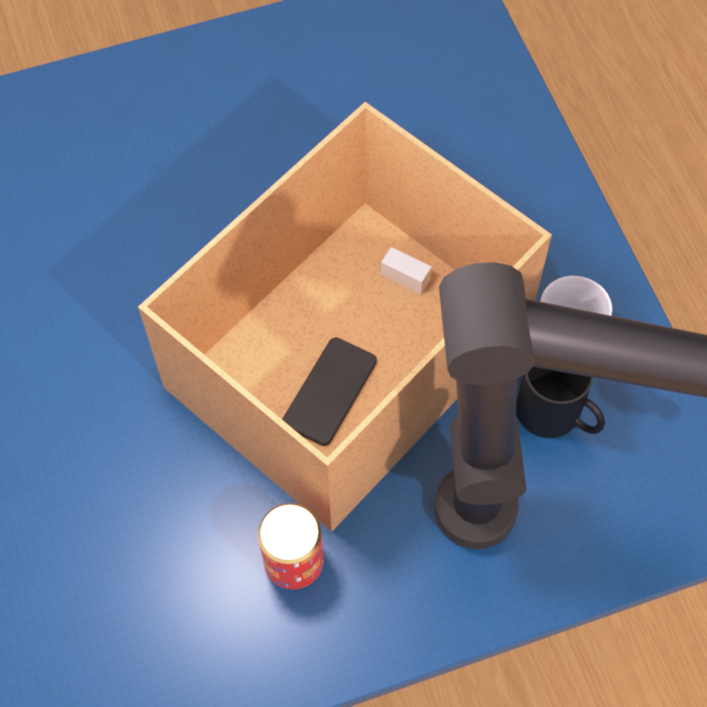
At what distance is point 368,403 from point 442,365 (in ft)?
0.610

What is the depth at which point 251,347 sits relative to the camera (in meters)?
1.714

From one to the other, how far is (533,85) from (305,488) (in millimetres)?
753

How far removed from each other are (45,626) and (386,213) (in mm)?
717

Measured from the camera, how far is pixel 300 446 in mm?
1426

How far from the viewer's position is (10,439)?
165.8 cm

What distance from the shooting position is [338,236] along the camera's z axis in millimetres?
1793

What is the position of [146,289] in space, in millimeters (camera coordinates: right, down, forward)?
(-285, -88, 1759)

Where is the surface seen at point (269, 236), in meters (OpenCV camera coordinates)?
(-0.107, -0.150, 1.639)

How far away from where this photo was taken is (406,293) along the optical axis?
175.1cm

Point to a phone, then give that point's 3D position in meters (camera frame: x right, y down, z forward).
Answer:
[329, 391], at (-0.031, 0.050, 1.675)

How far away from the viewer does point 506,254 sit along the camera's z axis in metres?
1.634

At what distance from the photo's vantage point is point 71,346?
1719 mm

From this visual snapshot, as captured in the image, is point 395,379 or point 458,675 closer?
point 395,379

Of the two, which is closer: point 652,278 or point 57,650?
point 57,650

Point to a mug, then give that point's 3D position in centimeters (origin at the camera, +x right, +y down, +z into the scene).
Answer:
(552, 413), at (24.7, 7.4, 158.6)

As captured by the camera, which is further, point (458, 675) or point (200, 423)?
point (458, 675)

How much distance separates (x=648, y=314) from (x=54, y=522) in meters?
0.832

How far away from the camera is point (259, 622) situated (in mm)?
1548
